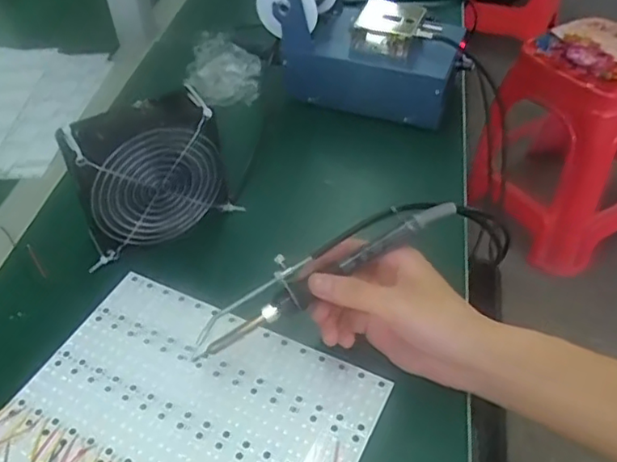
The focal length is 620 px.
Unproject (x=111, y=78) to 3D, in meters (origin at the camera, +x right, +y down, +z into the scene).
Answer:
(-0.243, -0.188, 0.761)

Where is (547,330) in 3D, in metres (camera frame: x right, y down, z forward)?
(0.537, 0.224, 1.400)

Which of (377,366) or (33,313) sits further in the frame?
(33,313)

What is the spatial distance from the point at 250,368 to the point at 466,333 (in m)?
0.158

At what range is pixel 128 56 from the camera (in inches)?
31.22

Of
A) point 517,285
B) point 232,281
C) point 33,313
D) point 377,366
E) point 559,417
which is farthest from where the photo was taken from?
point 517,285

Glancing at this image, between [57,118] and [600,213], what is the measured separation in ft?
4.084

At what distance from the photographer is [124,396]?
446mm

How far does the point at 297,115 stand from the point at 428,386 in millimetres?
359

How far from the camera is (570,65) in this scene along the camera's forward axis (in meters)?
1.337

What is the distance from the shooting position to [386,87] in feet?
2.096

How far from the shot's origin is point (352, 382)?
0.451m

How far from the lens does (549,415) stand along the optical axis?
41.4 centimetres

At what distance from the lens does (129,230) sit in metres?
0.522

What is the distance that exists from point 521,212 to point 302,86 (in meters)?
0.870

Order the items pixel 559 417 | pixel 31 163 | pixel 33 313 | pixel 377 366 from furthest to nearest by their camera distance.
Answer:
pixel 31 163, pixel 33 313, pixel 377 366, pixel 559 417

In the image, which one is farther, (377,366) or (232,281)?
(232,281)

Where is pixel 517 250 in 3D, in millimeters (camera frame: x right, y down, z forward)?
(483, 46, 1435)

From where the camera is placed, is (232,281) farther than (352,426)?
Yes

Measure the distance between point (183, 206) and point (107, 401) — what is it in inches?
6.87

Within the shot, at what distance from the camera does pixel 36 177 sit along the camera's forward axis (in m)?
0.625

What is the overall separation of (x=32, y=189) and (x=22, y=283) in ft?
0.418

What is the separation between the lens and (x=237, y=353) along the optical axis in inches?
18.36
